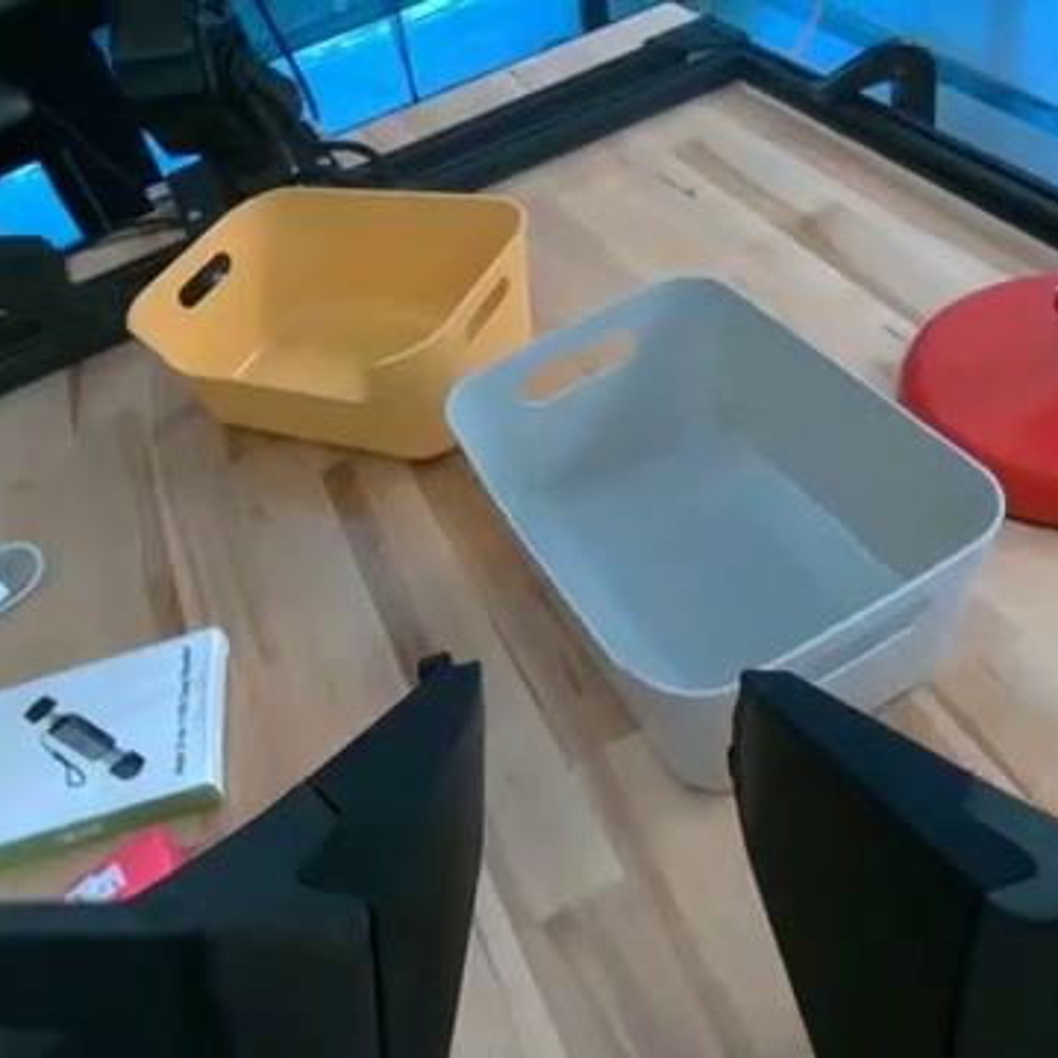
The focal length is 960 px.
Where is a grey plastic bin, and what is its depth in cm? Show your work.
Position in the image: (715, 545)
Opposite edges: (621, 302), (883, 706)
Apparent span = √((883 − 621)² + (706 − 302)²) = 482 px
Real span ≈ 20.7 cm
Depth = focal length × real span ÷ apparent span = 960 × 20.7 ÷ 482 = 41.2 cm
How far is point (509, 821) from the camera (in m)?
0.36
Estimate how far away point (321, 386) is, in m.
0.57
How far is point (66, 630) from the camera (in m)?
0.48
